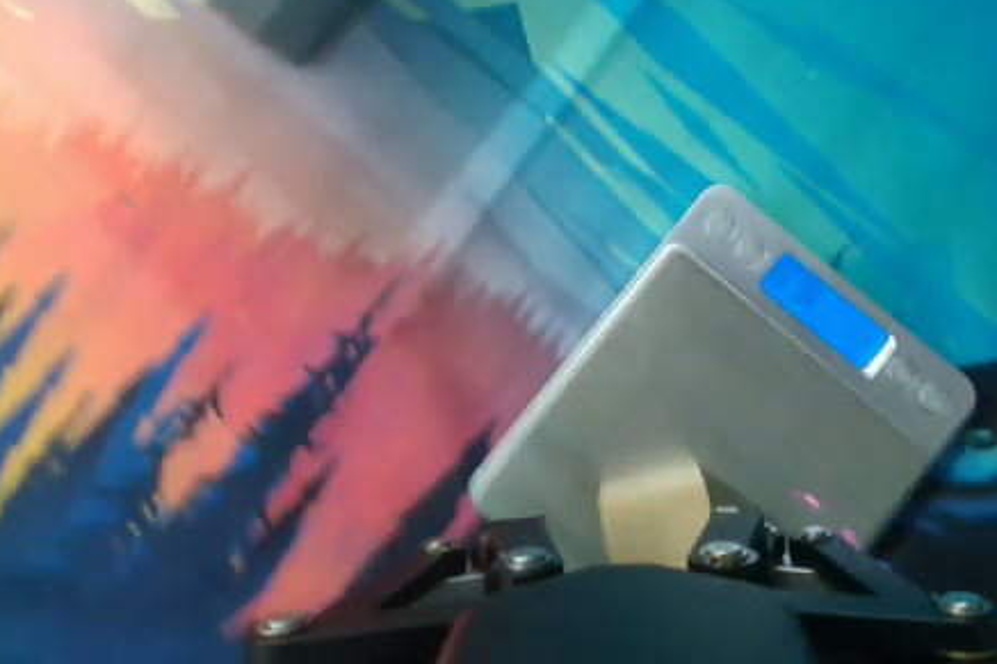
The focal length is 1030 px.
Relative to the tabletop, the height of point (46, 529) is 0 cm.
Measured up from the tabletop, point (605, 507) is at 2 cm.
